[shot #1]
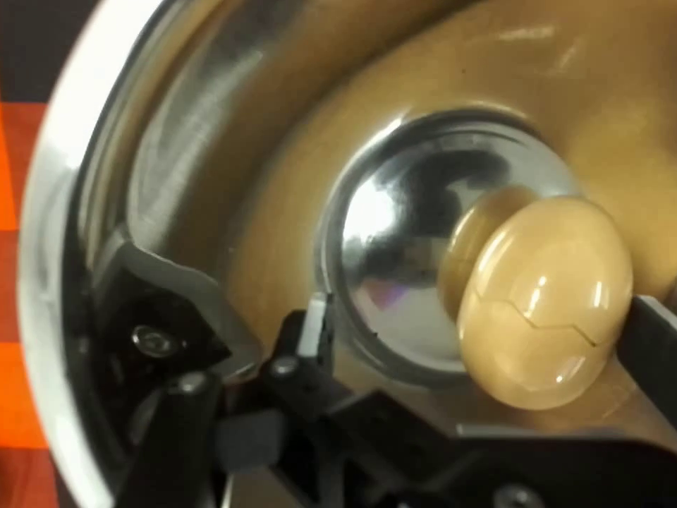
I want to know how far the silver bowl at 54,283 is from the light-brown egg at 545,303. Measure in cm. ~11.5 cm.
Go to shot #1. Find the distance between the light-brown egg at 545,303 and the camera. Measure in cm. ~13.6 cm.
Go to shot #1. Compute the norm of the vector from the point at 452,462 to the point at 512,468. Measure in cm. ~0.9 cm.
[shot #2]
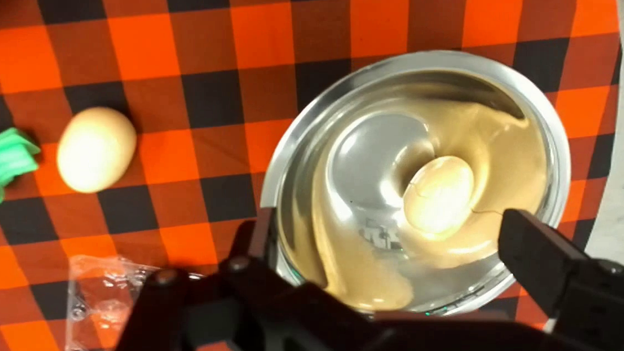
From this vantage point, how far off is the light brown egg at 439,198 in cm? ~29.0 cm.
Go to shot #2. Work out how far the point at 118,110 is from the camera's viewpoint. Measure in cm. ~28.9 cm.
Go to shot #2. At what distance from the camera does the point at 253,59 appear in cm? ~28.2 cm.
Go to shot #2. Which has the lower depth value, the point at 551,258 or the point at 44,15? The point at 551,258.
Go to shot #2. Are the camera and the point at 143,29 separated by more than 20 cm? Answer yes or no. Yes.
